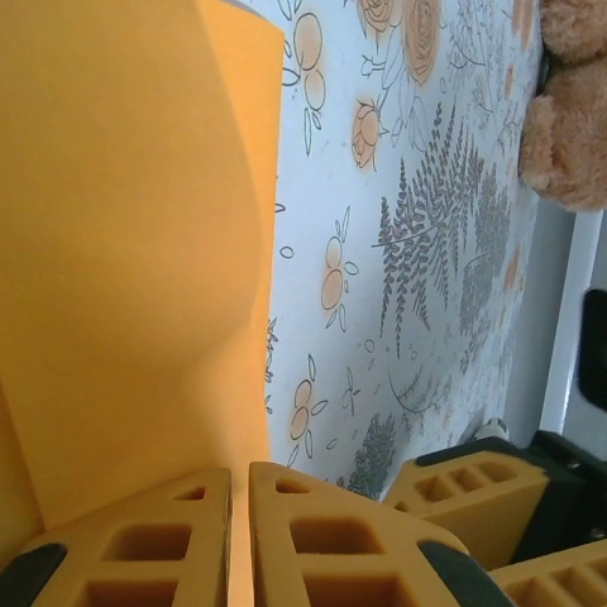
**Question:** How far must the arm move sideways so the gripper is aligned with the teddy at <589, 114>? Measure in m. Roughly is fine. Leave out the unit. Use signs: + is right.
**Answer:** +0.26

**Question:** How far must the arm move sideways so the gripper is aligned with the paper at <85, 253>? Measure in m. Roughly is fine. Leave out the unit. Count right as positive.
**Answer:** -0.02

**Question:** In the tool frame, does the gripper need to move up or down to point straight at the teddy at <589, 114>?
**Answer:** up

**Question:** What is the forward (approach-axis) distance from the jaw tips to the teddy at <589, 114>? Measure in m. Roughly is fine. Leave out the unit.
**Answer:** 0.32

